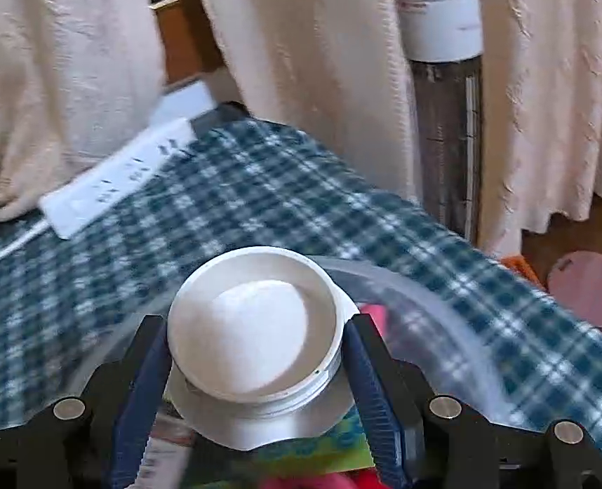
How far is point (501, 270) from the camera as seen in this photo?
252 mm

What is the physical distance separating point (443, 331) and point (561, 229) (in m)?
1.21

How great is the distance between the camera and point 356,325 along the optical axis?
0.365 feet

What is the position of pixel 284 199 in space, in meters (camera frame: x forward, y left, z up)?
(0.357, 0.014, 0.037)

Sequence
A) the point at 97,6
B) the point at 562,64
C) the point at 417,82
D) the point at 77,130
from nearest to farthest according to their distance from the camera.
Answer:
the point at 97,6, the point at 77,130, the point at 417,82, the point at 562,64

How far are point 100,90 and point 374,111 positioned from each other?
30.8 cm

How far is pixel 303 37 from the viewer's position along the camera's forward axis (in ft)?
1.55

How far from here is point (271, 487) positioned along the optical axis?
0.534 feet

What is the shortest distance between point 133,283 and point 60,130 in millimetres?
169

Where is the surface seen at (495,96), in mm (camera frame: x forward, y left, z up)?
(704, -363, 263)

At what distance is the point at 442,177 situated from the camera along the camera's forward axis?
24.90 inches

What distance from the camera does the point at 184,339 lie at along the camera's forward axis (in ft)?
0.38

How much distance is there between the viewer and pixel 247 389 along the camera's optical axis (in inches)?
4.18

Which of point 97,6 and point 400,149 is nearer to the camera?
point 97,6

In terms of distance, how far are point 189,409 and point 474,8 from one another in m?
0.53

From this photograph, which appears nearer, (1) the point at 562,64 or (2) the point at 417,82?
(2) the point at 417,82

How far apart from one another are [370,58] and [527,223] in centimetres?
88.6

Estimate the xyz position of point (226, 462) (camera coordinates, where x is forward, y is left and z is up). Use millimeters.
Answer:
(181, 32, -102)

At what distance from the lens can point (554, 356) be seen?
19.8 centimetres

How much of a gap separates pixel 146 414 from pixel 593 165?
1.27m

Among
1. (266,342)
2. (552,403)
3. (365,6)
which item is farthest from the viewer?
(365,6)

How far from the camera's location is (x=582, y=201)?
3.539ft

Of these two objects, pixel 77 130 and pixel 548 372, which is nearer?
pixel 548 372
